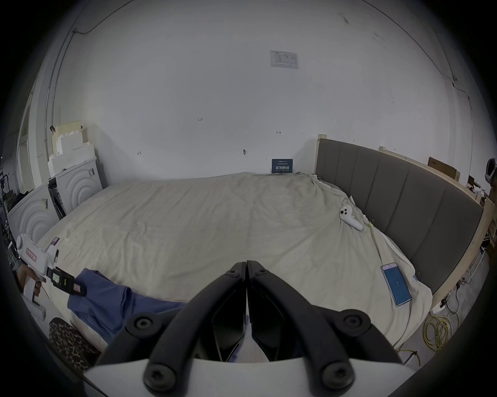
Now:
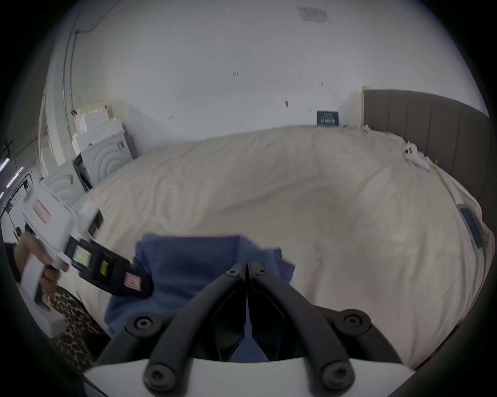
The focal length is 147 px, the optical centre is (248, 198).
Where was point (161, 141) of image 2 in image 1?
[128, 174]
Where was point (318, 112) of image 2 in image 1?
[273, 160]
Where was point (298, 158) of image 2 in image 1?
[234, 228]
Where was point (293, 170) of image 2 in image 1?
[226, 243]
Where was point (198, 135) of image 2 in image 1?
[162, 174]
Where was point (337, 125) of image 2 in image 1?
[290, 172]
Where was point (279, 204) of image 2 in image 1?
[208, 277]
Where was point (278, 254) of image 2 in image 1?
hidden
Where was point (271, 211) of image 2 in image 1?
[202, 282]
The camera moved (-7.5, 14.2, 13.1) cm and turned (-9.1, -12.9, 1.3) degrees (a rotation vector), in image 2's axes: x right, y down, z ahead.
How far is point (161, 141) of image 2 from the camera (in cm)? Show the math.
In image 1: (128, 174)
Lens distortion: too large to triangulate
Depth ≈ 119.7 cm
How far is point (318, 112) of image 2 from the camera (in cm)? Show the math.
In image 1: (273, 160)
Lens distortion: too large to triangulate
Depth ≈ 88.4 cm
